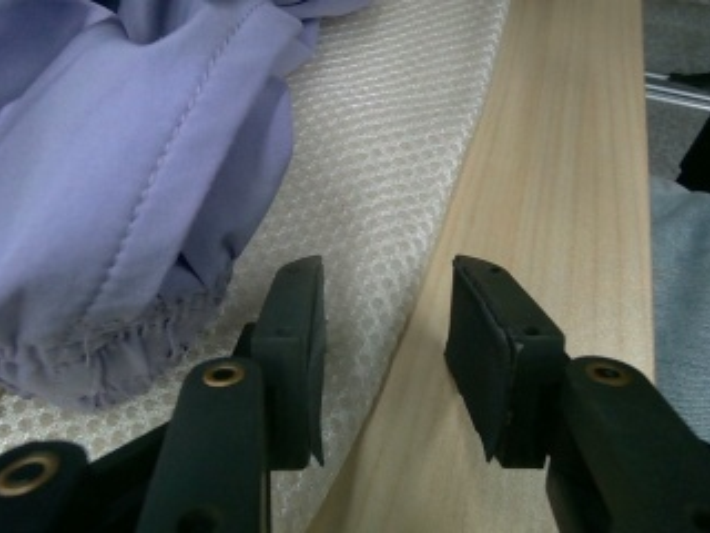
I'd like to know which is nearer the camera: the point at (x=460, y=216) or the point at (x=520, y=47). Answer: Going with the point at (x=460, y=216).
The point at (x=416, y=465) from the point at (x=509, y=358), distance? Answer: I get 4.6 cm.
Please report the distance between the lens and the point at (x=416, y=465). Answer: Somewhere near 10.5 cm.
Say the depth of the point at (x=657, y=123). Answer: The point at (x=657, y=123) sits about 108.6 cm away.
